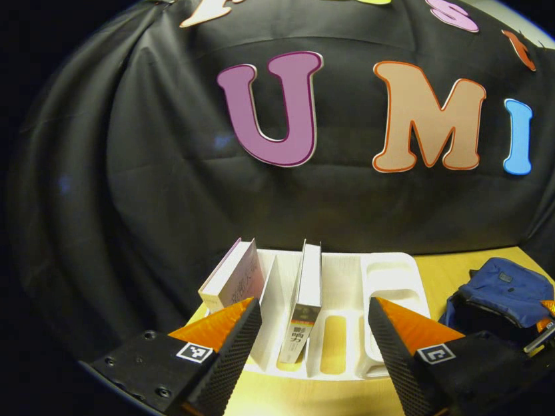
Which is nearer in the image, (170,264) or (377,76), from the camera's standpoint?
(377,76)

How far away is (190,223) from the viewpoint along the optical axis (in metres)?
0.63

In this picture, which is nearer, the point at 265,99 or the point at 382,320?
the point at 382,320

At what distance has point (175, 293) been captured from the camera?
2.188 ft

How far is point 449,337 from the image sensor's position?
6.0cm

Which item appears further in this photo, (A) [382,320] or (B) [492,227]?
(B) [492,227]

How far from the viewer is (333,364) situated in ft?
0.97

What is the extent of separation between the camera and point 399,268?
1.047 ft

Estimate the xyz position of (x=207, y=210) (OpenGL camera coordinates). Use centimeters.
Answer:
(-21.4, -0.8, -62.7)

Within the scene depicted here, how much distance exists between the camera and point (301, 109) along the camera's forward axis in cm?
41.6

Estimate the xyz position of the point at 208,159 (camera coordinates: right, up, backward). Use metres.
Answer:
(-0.189, 0.146, -0.544)

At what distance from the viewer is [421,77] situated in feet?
1.00

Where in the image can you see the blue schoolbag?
[502, 290]

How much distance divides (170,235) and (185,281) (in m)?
0.21

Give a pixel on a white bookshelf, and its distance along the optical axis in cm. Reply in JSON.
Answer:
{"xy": [388, 277], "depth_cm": 30.4}

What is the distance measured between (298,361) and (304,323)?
197mm

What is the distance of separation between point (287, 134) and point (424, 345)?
18.77 inches

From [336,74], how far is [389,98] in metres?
0.13

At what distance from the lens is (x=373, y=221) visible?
0.54 m

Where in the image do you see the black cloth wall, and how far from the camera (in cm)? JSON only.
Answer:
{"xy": [318, 193], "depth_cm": 53.6}
